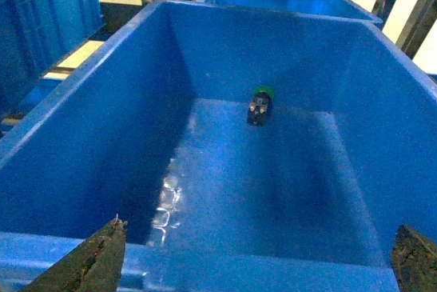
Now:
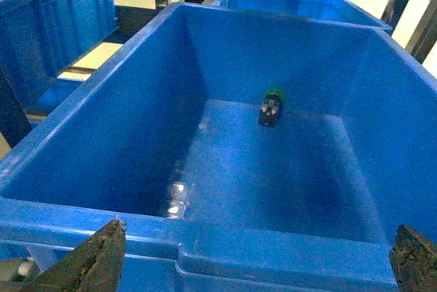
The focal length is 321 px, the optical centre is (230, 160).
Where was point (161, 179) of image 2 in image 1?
[146, 186]
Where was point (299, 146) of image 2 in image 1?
[290, 145]
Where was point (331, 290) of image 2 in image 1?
out of view
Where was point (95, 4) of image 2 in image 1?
[78, 1]
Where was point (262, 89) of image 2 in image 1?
[250, 86]
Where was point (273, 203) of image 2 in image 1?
[262, 206]
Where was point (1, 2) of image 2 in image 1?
out of view
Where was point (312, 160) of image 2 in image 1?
[303, 159]
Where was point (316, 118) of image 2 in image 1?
[306, 115]
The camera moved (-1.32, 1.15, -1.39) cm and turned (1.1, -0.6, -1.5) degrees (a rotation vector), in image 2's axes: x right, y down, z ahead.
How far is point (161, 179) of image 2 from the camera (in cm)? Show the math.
Same point in image 1: (146, 186)
Lens distortion: small
Corrected for the turn = (146, 186) rotated by (-1.1, 0.6, 1.5) degrees = (149, 190)
Shift in x = 149 − 161 = -12 px
Pixels from centre = 149 − 230 = -81 px
Depth = (focal length × move right − pixels from centre × move ahead) ÷ shift = (321 × (-1.32) − (-81) × (-1.39)) ÷ (-12) = (-423.72 − 112.59) ÷ (-12) = -536.31 ÷ (-12) = 44.7 cm
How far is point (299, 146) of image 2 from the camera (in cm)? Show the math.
Same point in image 1: (290, 145)
Lens distortion: small
Corrected for the turn = (290, 145) rotated by (-1.1, 0.6, 1.5) degrees = (294, 153)
Shift in y = 153 − 146 = 7 px, too small to triangulate
Estimated depth ≈ 54.1 cm
